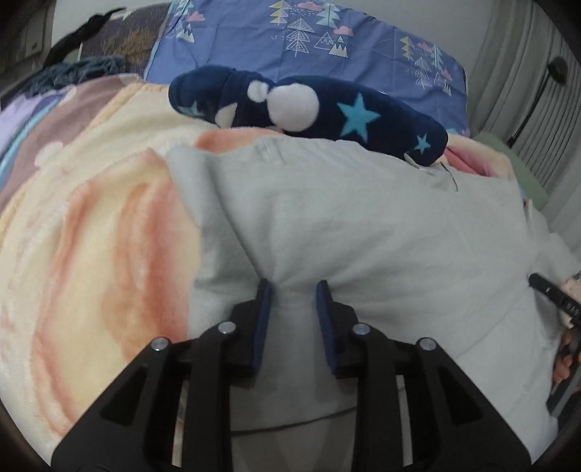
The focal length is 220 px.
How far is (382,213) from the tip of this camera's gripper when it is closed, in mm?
84

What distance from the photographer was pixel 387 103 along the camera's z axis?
225 mm

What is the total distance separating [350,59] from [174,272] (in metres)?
0.943

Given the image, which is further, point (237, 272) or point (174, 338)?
point (237, 272)

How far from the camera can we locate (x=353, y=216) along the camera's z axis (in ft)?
0.468

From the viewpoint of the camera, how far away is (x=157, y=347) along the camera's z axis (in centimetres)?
6.3

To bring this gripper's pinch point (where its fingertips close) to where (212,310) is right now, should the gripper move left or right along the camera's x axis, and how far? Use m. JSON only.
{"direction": "left", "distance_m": 0.034}

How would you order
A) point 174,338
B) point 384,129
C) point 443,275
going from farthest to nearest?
point 384,129, point 443,275, point 174,338

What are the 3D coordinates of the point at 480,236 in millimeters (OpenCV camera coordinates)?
(199, 6, 173)

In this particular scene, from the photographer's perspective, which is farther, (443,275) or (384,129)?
(384,129)

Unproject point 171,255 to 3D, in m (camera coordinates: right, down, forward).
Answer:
(-0.062, 0.013, 0.104)

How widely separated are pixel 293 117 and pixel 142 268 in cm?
21.3

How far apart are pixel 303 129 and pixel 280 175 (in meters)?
0.114

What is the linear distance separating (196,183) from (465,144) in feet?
2.258

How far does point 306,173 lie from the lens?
0.165 m

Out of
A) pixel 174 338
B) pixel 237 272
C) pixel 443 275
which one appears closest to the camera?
pixel 174 338

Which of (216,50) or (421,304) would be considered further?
(216,50)

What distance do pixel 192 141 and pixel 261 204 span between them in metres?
0.094

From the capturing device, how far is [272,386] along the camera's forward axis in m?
0.079

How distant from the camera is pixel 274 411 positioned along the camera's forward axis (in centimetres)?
7.2

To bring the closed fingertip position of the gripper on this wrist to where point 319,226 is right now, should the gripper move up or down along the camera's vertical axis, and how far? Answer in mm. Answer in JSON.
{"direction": "up", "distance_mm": 37}

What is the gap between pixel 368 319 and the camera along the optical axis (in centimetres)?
10.5

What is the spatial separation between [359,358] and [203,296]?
7.0cm

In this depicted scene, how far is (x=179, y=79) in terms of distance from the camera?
200 millimetres

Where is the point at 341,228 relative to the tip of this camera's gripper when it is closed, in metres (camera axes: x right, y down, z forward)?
(0.030, -0.036, 0.003)

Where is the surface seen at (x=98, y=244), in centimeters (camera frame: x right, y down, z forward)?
(-11.4, 0.8, 9.6)

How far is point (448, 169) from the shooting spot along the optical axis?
0.866 feet
